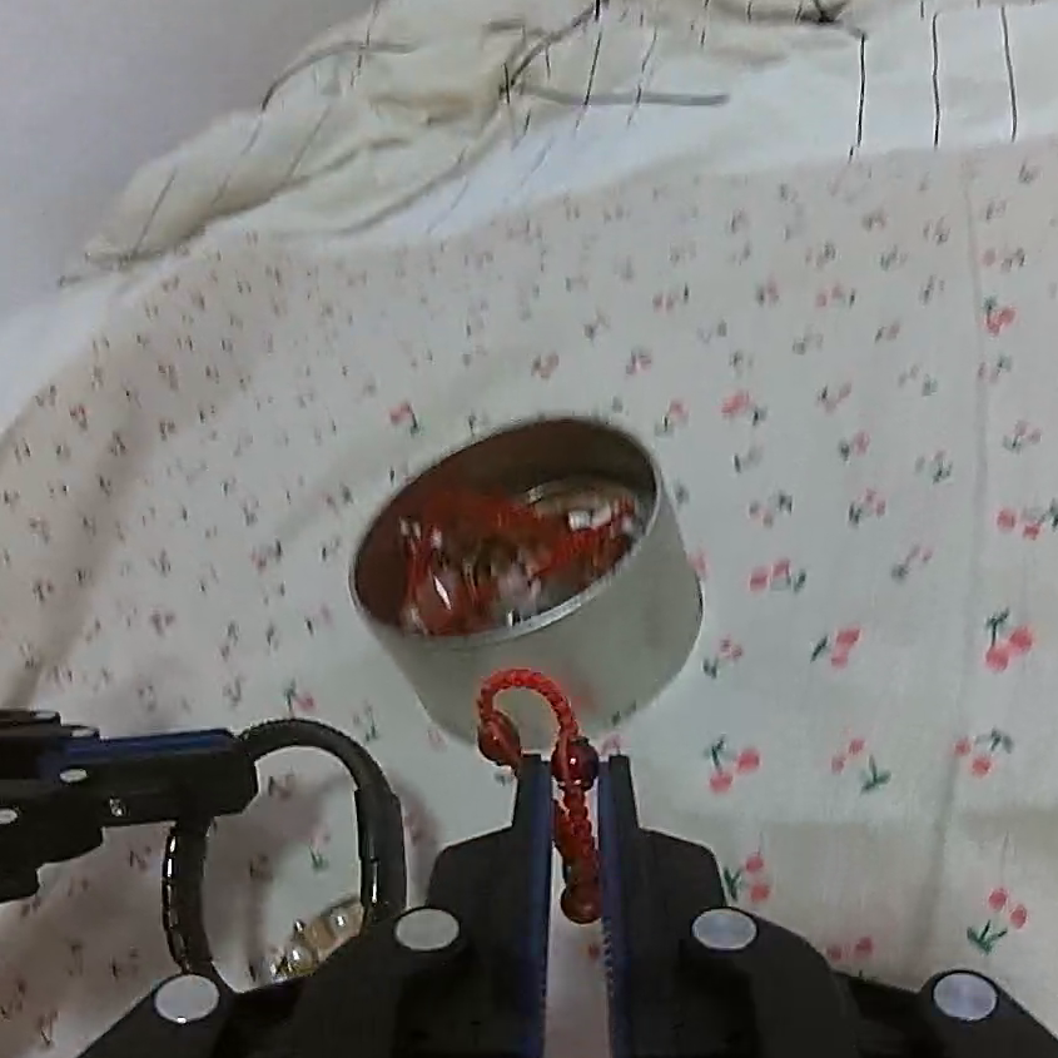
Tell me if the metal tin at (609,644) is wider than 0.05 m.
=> yes
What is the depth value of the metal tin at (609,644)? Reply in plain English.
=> In camera coordinates, the metal tin at (609,644) has a depth of 0.200 m.
